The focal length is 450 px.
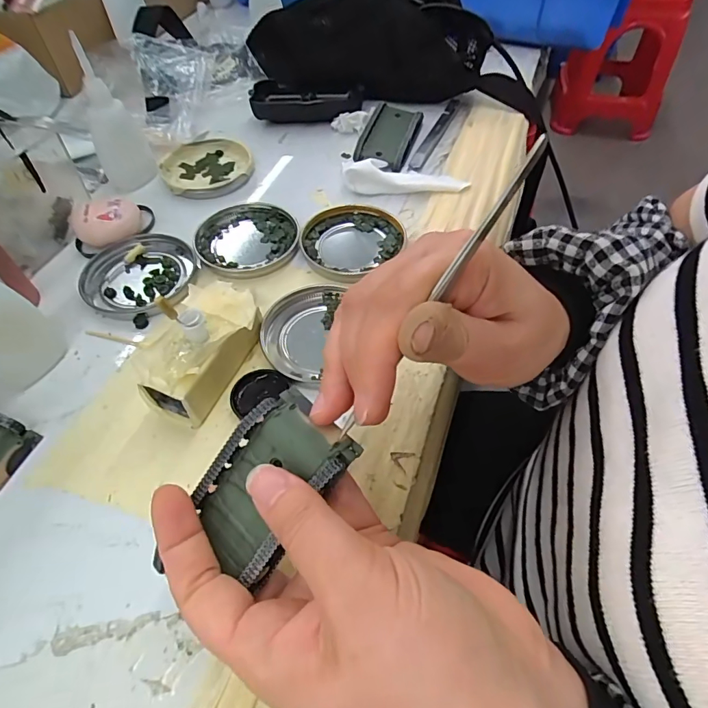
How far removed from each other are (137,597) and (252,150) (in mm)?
363

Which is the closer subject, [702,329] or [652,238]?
[702,329]

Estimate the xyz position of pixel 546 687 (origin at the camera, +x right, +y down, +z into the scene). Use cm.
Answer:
(5.4, 9.3, 12.6)

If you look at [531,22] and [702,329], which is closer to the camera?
[702,329]

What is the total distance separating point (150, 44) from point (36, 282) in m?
0.320

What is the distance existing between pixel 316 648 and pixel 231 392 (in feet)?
0.532

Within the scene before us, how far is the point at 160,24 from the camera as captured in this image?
1.787 ft

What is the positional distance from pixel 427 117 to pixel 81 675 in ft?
1.648

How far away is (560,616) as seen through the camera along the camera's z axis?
0.634 ft

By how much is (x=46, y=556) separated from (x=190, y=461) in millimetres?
77

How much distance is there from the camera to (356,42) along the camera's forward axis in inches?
16.34

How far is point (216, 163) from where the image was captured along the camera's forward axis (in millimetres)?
421

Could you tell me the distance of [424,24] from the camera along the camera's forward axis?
42.6cm

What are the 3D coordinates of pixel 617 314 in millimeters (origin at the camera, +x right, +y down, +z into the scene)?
(123, -18, 209)

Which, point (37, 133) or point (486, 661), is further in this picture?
point (37, 133)

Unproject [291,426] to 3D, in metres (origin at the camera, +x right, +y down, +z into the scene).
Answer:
(-0.025, 0.029, 0.181)

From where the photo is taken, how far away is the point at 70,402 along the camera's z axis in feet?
0.887

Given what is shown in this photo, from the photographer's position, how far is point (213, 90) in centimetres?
49.3

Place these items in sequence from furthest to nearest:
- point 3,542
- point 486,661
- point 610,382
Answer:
1. point 3,542
2. point 610,382
3. point 486,661

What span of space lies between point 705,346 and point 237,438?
18.2 cm

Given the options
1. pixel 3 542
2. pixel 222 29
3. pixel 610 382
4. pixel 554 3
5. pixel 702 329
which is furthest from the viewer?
pixel 222 29

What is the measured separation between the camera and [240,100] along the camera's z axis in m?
0.486

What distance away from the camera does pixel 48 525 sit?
22.8 centimetres
